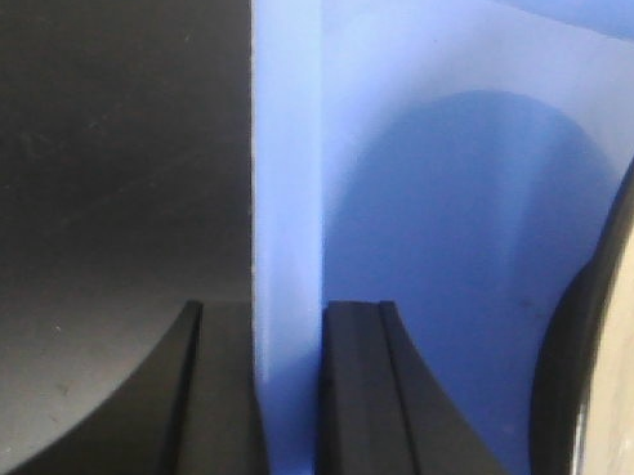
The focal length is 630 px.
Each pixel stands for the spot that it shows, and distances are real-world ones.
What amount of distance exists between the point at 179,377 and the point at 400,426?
0.092ft

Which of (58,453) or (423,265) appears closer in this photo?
(58,453)

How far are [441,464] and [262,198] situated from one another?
0.139 feet

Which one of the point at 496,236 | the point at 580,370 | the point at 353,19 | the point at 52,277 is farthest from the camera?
the point at 52,277

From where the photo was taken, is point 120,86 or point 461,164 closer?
point 461,164

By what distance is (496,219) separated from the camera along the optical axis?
171 mm

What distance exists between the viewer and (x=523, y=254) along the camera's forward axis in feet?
0.580

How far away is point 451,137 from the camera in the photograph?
0.521 ft

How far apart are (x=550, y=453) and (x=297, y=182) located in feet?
0.293

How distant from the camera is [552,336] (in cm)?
18.1

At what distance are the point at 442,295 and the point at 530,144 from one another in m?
0.047

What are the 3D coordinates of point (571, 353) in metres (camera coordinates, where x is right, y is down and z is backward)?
(0.048, 0.022, -0.125)

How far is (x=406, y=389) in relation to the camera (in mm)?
86

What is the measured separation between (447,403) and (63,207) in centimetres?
25.7

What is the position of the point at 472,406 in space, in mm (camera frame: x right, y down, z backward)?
(40, 44, -173)

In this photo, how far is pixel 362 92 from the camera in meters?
0.150

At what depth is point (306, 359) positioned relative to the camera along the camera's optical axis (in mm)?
92

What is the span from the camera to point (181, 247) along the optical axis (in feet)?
1.070

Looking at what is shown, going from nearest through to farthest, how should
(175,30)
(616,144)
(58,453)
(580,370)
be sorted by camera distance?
(58,453), (580,370), (616,144), (175,30)

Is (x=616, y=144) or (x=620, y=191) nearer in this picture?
(x=620, y=191)

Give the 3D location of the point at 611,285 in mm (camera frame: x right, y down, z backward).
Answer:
(50, 8, -112)

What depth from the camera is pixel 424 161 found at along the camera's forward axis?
0.158 meters

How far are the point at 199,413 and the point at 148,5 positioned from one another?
0.286 metres
